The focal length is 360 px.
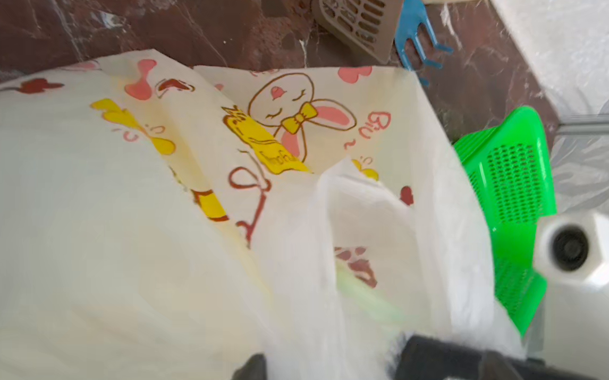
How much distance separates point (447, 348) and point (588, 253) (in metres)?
0.092

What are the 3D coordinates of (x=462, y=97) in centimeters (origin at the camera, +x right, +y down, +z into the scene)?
(23.6, -12.9, 49.2)

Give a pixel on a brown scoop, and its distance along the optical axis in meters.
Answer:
(356, 1), 0.375 meters

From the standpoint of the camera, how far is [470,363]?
0.370 ft

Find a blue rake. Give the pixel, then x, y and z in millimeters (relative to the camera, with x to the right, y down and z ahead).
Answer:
(411, 32), at (132, -182, 414)

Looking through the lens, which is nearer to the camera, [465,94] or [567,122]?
[465,94]

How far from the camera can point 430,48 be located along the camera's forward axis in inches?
17.45

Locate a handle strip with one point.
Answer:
(335, 293)

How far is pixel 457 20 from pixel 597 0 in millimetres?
239

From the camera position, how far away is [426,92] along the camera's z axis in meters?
0.449

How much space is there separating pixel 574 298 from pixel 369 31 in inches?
12.59

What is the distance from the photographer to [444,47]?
0.453m

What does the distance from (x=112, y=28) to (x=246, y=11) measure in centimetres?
10.0

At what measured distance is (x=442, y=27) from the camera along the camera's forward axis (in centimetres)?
45.5

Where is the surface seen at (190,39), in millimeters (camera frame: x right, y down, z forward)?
(-85, -111, 295)

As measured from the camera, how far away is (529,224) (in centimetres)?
51.4

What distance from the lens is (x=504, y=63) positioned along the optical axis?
549 millimetres

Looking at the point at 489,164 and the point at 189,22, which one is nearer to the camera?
the point at 189,22

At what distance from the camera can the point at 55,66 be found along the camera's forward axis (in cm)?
25.7

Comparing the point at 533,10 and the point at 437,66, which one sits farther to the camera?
the point at 533,10
